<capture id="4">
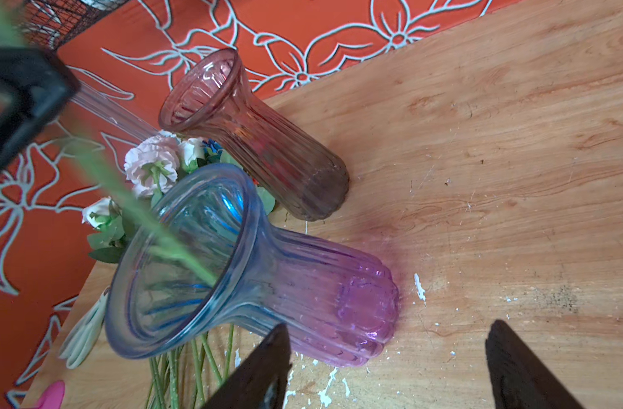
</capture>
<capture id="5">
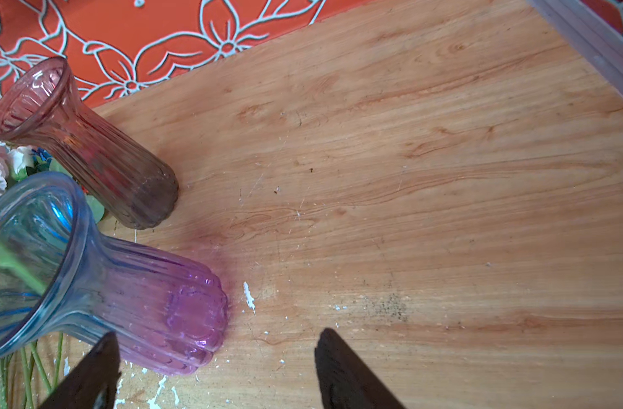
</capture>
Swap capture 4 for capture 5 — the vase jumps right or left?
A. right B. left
B.
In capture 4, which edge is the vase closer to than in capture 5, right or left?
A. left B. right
B.
